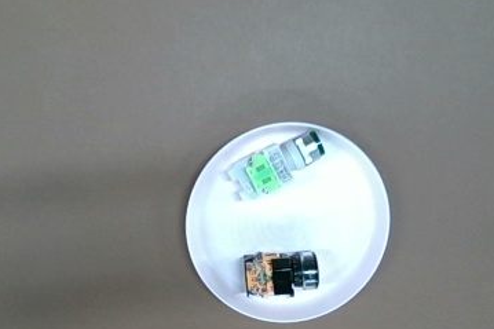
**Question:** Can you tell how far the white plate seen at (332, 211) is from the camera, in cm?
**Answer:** 49

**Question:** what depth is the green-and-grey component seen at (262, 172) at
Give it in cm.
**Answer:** 45

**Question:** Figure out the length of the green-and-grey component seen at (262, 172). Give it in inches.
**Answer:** 3

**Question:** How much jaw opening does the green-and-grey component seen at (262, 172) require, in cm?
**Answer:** 3

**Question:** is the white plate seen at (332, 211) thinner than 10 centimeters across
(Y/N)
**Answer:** N

